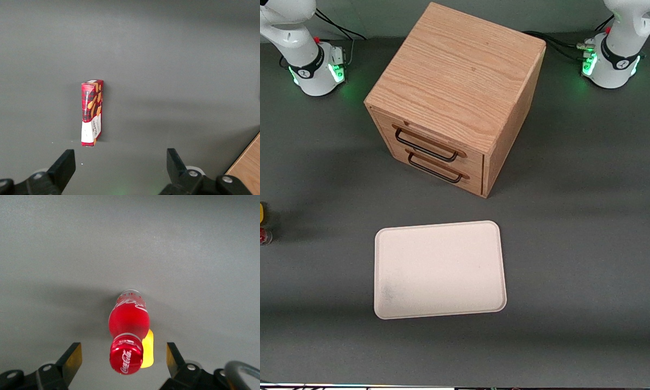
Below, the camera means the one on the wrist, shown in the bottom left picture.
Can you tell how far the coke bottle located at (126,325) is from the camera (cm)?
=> 15.0 cm
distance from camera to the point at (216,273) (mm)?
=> 287 mm
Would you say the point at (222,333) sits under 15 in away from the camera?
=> yes
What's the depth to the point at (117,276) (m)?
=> 0.286 m
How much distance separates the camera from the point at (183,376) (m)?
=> 0.089 m
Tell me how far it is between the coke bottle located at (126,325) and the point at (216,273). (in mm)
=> 222 mm
